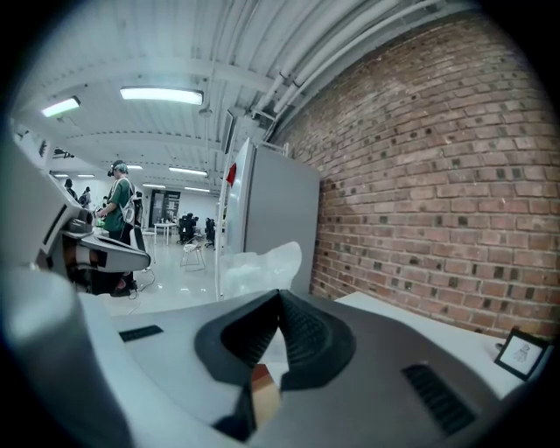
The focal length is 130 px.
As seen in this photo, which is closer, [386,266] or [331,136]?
[386,266]

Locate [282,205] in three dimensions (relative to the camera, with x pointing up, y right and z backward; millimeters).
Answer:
(133, 9, -762)

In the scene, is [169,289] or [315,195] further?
[169,289]

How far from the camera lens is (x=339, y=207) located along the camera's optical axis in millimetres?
830

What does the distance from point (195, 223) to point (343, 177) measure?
465.3cm

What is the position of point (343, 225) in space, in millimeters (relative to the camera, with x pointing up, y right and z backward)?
(17, 400, -796)

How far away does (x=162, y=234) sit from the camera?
4179 mm

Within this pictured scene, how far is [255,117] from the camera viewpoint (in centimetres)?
160.3

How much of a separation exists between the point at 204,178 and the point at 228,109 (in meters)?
3.029

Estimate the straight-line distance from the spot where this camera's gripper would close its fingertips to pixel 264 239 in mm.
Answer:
618

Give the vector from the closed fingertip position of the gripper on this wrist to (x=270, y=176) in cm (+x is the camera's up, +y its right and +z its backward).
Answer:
(34.3, -4.9, -60.5)

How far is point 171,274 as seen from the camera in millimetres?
2020

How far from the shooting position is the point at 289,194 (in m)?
0.783

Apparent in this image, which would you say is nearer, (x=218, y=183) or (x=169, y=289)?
(x=169, y=289)

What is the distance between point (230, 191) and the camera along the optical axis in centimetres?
90.1

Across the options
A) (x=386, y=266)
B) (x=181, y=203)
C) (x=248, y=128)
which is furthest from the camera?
(x=181, y=203)

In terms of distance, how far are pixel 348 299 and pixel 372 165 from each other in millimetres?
740

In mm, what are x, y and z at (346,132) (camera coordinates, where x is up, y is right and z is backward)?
(695, 475, -781)

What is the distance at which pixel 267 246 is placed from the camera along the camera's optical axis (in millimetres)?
729

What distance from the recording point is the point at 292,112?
1509mm

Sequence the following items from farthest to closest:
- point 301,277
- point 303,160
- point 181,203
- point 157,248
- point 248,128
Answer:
point 181,203 > point 157,248 > point 248,128 > point 303,160 > point 301,277

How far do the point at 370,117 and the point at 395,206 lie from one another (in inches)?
23.98

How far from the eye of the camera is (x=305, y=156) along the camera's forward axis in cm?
120.5

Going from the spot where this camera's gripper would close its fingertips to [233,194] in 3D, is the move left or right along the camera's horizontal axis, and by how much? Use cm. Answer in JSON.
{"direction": "left", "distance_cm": 29.0}

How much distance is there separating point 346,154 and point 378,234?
0.576m

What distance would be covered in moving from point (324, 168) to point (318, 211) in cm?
35.2

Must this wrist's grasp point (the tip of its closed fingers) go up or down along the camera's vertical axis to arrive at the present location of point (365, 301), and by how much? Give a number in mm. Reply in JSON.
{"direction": "down", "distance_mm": 313}
